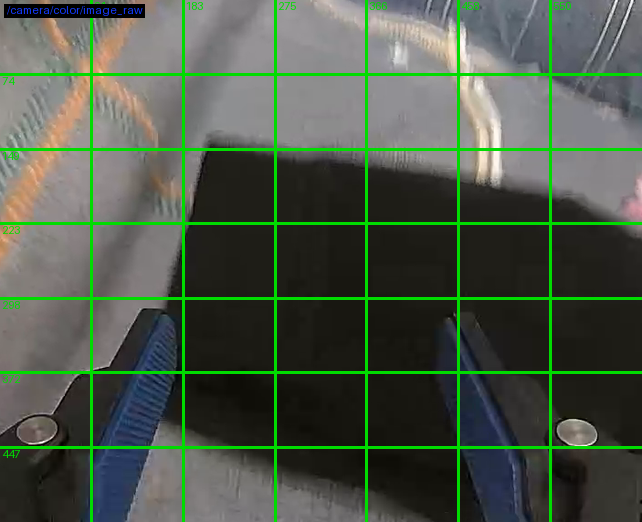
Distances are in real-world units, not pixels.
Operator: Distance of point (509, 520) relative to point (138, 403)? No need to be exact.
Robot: The vector from point (138, 403) to point (509, 520) has a length of 63 mm.
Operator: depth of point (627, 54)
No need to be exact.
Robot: Judging by eye, point (627, 54) is 416 mm from the camera.
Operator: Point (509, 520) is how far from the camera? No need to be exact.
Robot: Along the camera's viewing axis, point (509, 520) is 73 mm out.
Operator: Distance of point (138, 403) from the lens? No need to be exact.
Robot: Along the camera's viewing axis, point (138, 403) is 93 mm out.
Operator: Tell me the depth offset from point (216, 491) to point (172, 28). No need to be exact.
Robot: Depth-wise, point (172, 28) exceeds point (216, 491) by 68 mm.
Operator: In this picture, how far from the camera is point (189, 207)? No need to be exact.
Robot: Point (189, 207) sits 242 mm from the camera.
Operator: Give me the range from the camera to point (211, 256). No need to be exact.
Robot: Point (211, 256) is at a depth of 226 mm.
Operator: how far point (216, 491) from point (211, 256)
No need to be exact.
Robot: Point (216, 491) and point (211, 256) sit about 95 mm from each other.
